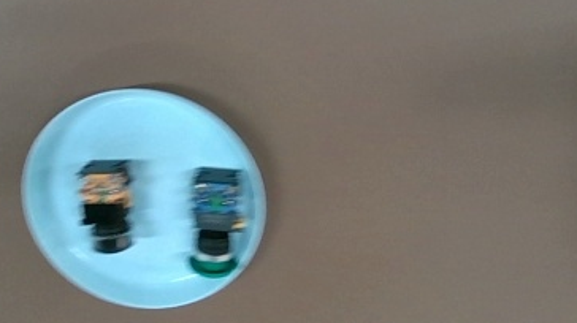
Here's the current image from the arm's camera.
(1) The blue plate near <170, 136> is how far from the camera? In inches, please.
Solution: About 18.3 in from the camera.
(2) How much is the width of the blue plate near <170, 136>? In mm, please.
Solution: Approximately 187 mm.
